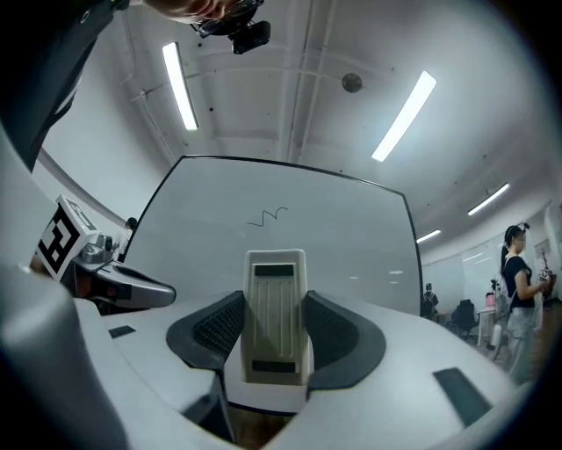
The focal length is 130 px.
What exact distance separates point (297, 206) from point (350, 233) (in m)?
0.21

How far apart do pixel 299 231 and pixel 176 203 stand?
0.49 meters

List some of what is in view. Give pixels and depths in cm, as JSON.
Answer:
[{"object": "cream whiteboard eraser", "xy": [275, 316], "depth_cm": 8.6}]

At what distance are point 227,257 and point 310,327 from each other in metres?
0.35

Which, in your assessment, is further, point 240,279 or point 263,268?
point 240,279

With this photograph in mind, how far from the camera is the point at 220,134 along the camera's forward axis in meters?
2.10

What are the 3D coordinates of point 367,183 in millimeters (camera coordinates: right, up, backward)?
(414, 192, -547)

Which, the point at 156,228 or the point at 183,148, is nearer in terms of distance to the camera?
the point at 156,228

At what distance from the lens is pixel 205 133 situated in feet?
6.71

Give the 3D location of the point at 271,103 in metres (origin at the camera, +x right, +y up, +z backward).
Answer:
(-0.123, 1.821, -1.595)

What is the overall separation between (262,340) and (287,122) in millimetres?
2350

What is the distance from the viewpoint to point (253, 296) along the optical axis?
0.09 metres

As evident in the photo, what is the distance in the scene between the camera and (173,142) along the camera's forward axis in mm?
2035

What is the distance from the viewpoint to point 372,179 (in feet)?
8.63

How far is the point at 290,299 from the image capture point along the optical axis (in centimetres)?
9.2

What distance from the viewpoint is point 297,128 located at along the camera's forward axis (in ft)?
6.00

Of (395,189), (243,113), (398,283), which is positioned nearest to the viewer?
(398,283)

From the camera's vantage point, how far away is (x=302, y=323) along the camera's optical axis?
0.278 feet
